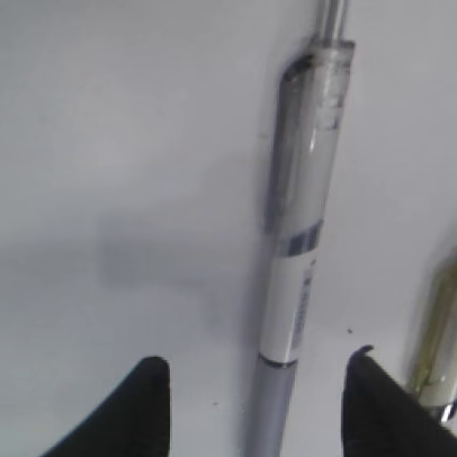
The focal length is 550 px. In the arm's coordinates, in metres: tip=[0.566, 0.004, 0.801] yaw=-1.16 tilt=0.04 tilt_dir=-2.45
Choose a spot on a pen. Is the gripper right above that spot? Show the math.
Pen: at (315, 81)
Going straight down, the gripper lands at: (254, 316)
Offset right in the picture ≈ 0.013 m
Offset up in the picture ≈ 0.063 m
Picture right, in the arm's axes = (cos(yaw), sin(yaw)) = (cos(-1.16), sin(-1.16)) = (0.399, -0.917)
Picture up, in the arm's axes = (-sin(yaw), cos(yaw)) = (0.917, 0.399)
Move = offset right × picture right + offset up × picture up = 0.013 × (0.399, -0.917) + 0.063 × (0.917, 0.399) = (0.063, 0.013) m
New position = tip + move = (0.566, 0.004) + (0.063, 0.013) = (0.629, 0.017) m
Length of the move = √(0.063² + 0.013²) = 0.064 m
Lined up (within 0.02 m)? 0.064 ≥ 0.02, so no
